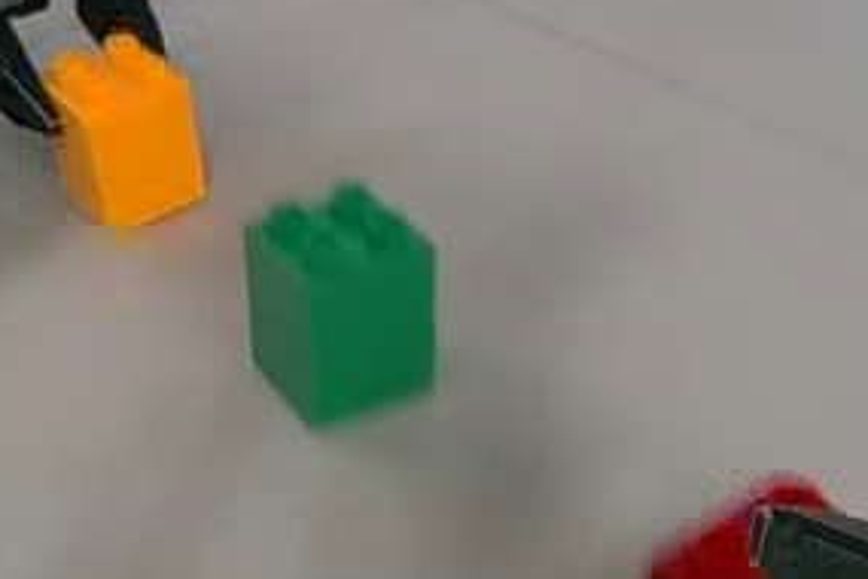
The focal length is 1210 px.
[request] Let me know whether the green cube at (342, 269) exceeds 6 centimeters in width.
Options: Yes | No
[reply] No
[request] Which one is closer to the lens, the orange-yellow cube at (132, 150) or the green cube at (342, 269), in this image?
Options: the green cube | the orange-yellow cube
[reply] the green cube
